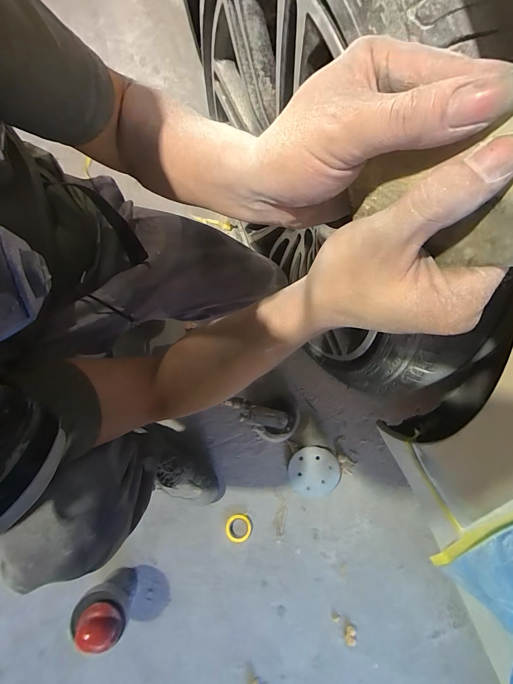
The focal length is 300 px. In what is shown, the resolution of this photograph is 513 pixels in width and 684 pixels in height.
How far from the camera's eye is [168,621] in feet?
2.271

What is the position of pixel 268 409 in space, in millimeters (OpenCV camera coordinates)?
(26, 150, 675)

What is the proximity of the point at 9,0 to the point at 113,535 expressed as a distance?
1.363 ft

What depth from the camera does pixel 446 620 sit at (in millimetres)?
632

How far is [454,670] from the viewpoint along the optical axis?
62.7 cm

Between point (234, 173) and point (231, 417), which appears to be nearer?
point (234, 173)

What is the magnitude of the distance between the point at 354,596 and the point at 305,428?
356mm

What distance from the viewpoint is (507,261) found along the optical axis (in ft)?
0.433

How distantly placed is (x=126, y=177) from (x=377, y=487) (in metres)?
1.004

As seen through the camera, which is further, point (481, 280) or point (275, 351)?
point (275, 351)

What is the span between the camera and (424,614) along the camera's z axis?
2.094ft

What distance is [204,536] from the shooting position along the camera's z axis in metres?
0.677

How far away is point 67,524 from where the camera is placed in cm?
25.3

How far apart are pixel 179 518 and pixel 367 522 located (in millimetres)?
430

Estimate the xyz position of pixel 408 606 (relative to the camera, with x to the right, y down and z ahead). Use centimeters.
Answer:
(32.3, 56.2, 64.1)

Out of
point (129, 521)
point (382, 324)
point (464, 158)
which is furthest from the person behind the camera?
point (129, 521)

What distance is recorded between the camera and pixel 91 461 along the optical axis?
0.941 ft

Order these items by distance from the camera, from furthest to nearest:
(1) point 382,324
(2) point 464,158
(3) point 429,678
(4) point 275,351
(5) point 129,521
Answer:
1. (3) point 429,678
2. (5) point 129,521
3. (4) point 275,351
4. (1) point 382,324
5. (2) point 464,158

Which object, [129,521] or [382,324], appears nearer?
[382,324]

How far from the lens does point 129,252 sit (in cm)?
47.0

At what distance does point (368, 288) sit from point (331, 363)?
0.403 metres

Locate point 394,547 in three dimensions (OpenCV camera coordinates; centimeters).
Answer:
(30.7, 45.7, 67.2)

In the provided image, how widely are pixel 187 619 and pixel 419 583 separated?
1.696 ft
